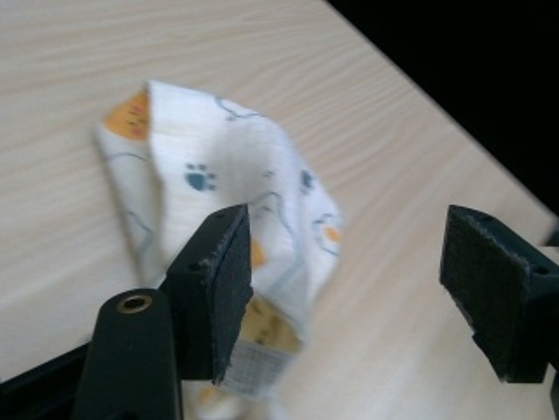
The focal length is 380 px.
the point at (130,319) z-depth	6.5 cm
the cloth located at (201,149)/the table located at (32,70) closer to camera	The cloth
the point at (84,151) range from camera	22.3 cm
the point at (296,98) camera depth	31.8 cm
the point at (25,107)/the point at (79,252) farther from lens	The point at (25,107)
